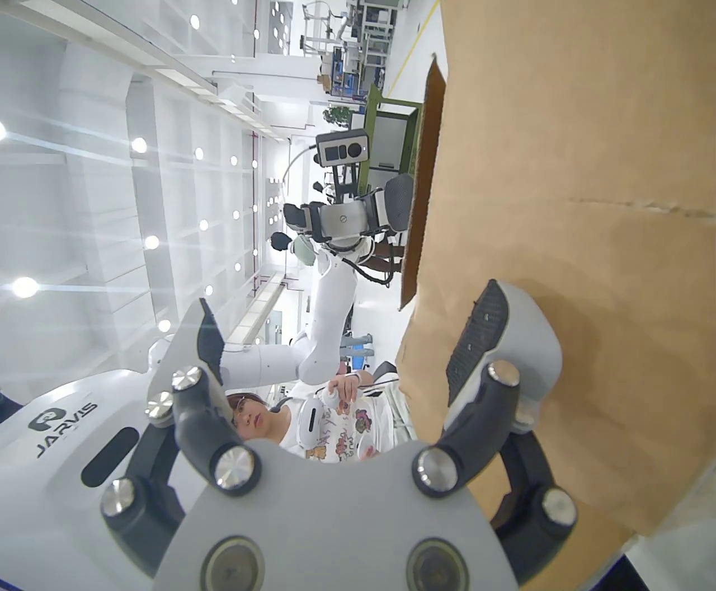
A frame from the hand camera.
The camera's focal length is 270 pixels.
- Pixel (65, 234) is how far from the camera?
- 322.2 centimeters
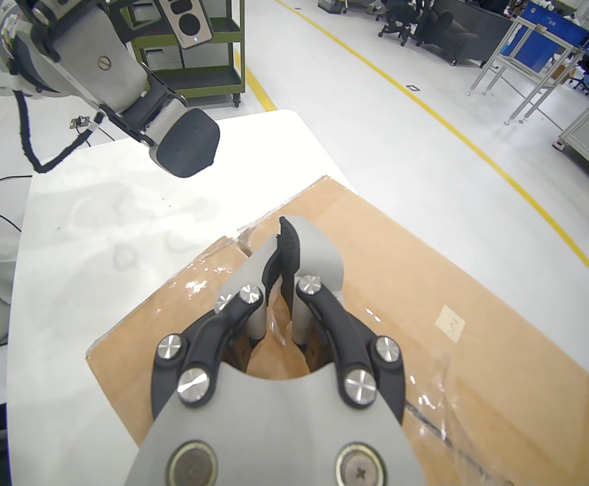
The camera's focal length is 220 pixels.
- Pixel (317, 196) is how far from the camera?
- 20.3 centimeters
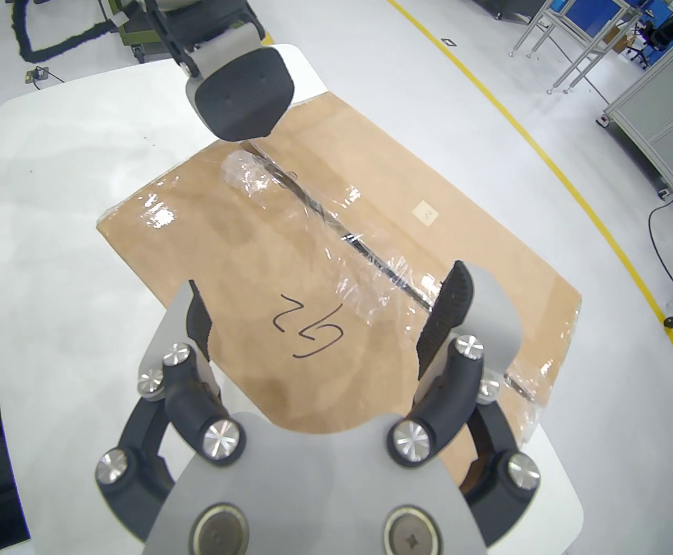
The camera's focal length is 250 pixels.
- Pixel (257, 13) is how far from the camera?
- 155.5 centimeters
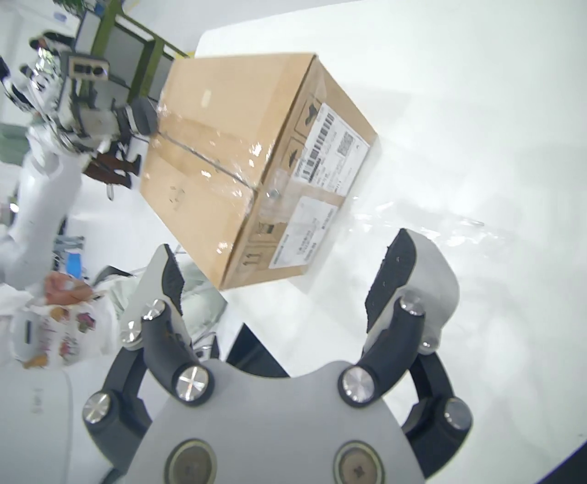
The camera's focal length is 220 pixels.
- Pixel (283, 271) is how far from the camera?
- 31.4 centimeters
